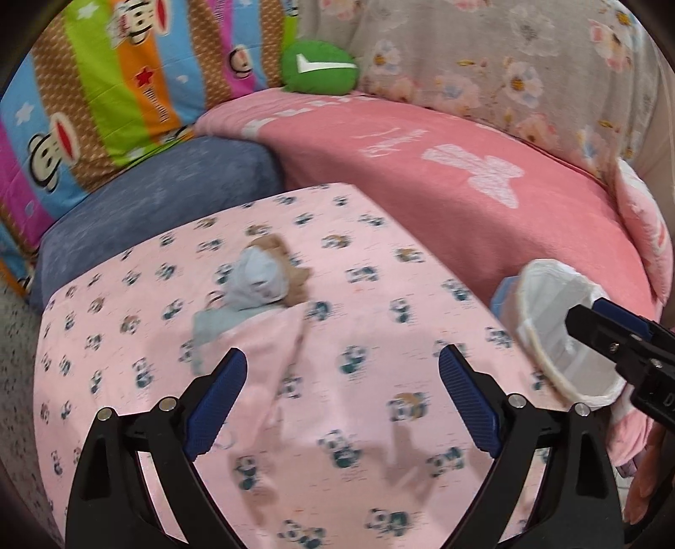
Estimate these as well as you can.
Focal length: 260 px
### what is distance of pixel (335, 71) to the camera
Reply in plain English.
About 0.868 m.

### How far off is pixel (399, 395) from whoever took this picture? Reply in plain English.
The camera is 0.215 m from pixel (399, 395).

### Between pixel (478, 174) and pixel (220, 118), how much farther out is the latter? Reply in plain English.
That's about 0.240 m.

